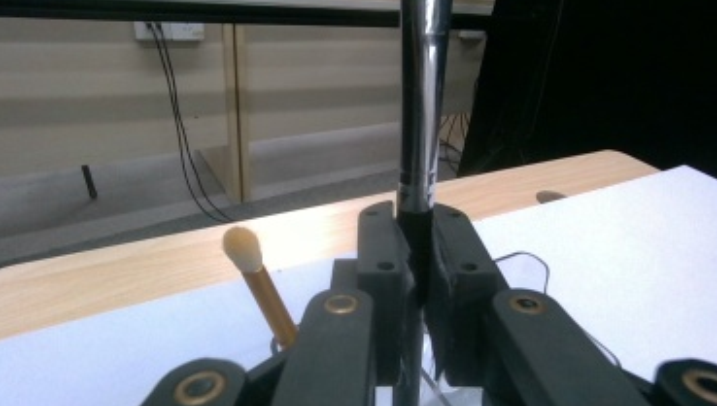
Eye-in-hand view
### What's the camera's distance to the spot at (298, 142)? I need it in m. A rough figure will do. Just the number.
1.9

### What's the range from the camera to the spot at (583, 76)? I need it in m. A rough figure will do. Just the number.
1.3

### which one closer to camera, the spot at (24, 218) or the spot at (45, 78)?
spot at (45, 78)

### distance camera the spot at (465, 63)
I need it in m. A rough figure will do. Just the number.
1.8

### Let me know the depth of the spot at (238, 117). I need it in m. A rough figure will do. Just the number.
1.4

### Please tell me the depth of the spot at (307, 45) as seen from the camera. I need it in m. A rough figure will do. Just the number.
1.4

